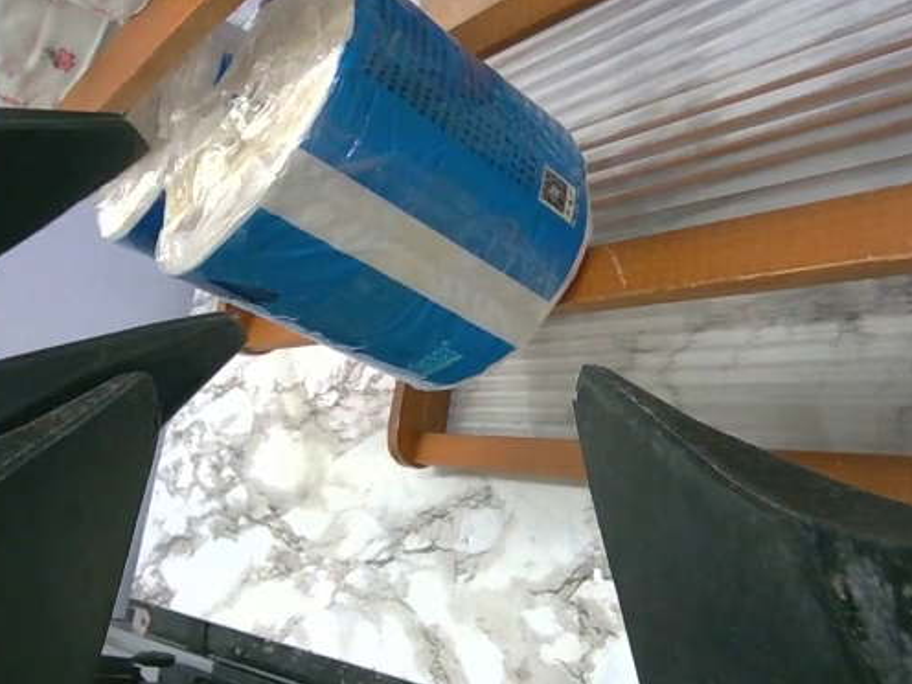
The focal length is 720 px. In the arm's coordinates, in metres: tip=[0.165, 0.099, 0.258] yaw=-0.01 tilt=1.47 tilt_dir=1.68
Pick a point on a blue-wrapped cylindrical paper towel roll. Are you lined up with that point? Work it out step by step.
Blue-wrapped cylindrical paper towel roll: at (374, 195)
Where the gripper would land, going straight down: (856, 541)
Gap right in the picture ≈ -0.007 m
Gap up in the picture ≈ 0.059 m
Picture right, in the arm's axes = (cos(yaw), sin(yaw)) = (cos(-0.01), sin(-0.01)) = (1.000, -0.010)
Picture up, in the arm's axes = (-sin(yaw), cos(yaw)) = (0.010, 1.000)
Move = gap right × picture right + gap up × picture up = -0.007 × (1.000, -0.010) + 0.059 × (0.010, 1.000) = (-0.006, 0.059) m
Goal = tip + move = (0.165, 0.099) + (-0.006, 0.059) = (0.159, 0.158) m
Distance to move = √((-0.006)² + 0.059²) = 0.059 m
Lined up (within 0.02 m)? 0.059 ≥ 0.02, so no
